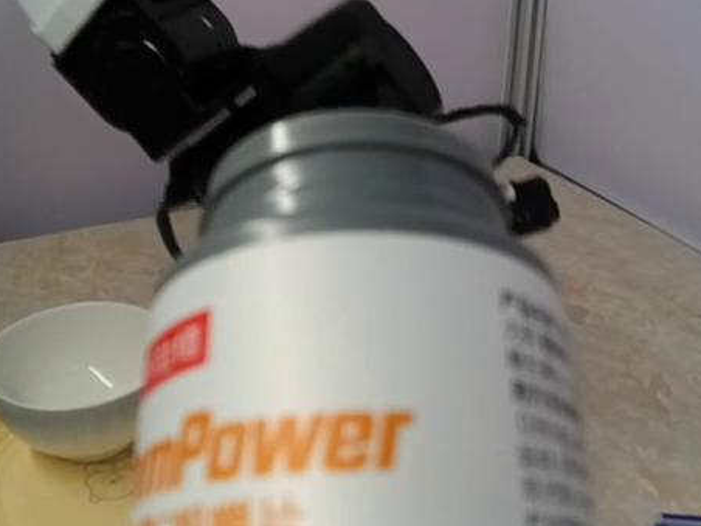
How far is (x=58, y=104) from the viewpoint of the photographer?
76.1 cm

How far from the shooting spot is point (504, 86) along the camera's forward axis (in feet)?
3.290

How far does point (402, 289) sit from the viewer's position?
7.3 centimetres

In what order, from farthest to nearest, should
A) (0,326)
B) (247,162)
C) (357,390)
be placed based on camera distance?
(0,326)
(247,162)
(357,390)

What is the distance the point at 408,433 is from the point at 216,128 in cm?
32.4

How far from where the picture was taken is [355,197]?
81 mm

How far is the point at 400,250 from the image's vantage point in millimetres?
75

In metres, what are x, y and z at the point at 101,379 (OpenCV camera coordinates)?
(-0.160, 0.075, 0.495)

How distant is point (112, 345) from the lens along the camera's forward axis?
0.500m

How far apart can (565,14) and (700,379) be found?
526mm

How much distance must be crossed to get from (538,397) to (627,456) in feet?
1.475

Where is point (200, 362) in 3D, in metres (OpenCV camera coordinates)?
(-0.014, 0.010, 0.075)

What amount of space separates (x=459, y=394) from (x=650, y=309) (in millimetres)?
624

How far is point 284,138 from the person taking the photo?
91mm

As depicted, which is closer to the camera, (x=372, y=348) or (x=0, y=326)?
(x=372, y=348)

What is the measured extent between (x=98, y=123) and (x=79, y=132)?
0.022 metres

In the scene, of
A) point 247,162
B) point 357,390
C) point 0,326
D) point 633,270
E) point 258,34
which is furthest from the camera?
point 258,34

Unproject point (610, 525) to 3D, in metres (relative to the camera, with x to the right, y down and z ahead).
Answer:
(0.148, 0.150, 0.430)

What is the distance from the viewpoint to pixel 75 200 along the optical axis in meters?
0.810

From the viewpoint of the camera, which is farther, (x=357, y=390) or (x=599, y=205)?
(x=599, y=205)

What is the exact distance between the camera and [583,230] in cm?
78.7

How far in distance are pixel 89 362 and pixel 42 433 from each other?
0.088 m

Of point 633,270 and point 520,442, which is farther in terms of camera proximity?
point 633,270
